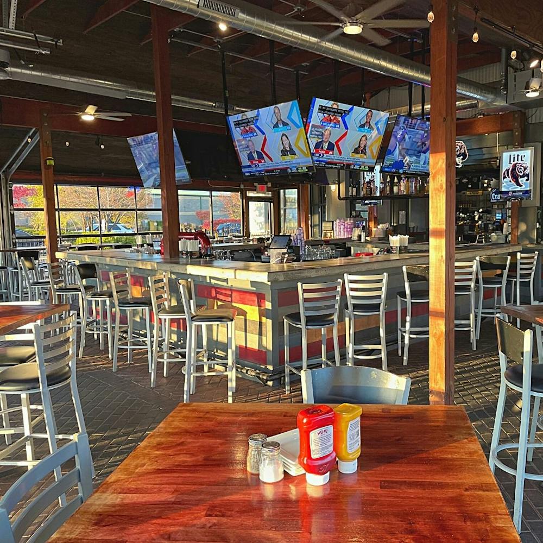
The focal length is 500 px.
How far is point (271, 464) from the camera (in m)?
1.472
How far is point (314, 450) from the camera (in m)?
1.442
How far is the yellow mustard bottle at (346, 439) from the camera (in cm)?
150.7
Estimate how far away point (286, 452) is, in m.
1.613
